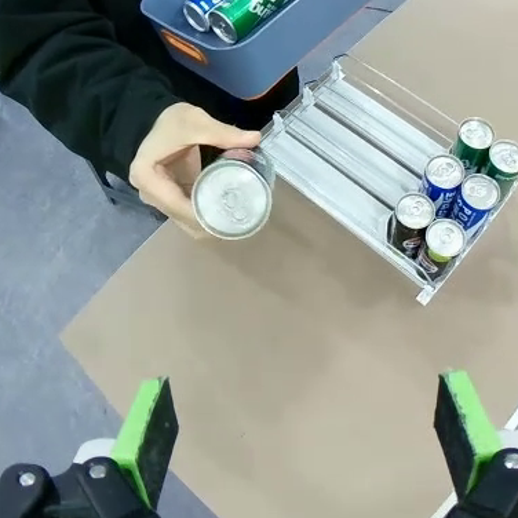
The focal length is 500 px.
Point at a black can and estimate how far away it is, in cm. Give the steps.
Pixel: (412, 215)
Edges: (393, 215), (424, 229)
Apparent size = √((424 - 393)² + (229 - 215)²) = 34 px
Actual size ≈ 4.4 cm
Depth = focal length · actual size / apparent size = 500 · 4.4 / 34 = 64.7 cm
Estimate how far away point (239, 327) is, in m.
0.706
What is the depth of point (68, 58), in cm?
49.9
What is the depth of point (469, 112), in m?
0.819
